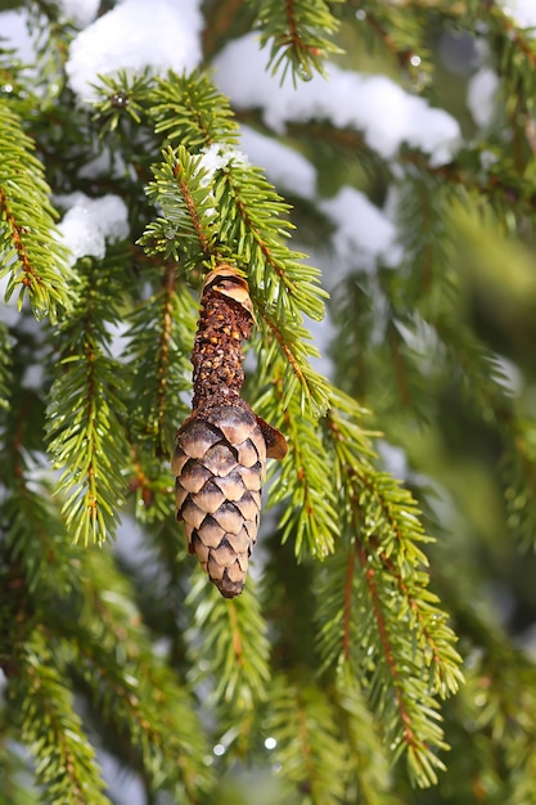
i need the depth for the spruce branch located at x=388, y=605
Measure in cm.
50 cm.

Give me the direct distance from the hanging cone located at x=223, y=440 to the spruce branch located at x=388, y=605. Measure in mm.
114 mm.

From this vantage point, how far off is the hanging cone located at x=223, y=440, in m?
0.43 m.

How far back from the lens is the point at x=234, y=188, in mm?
443 mm.

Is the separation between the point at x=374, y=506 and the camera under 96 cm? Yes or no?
Yes.

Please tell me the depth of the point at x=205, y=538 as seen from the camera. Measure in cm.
43 cm.

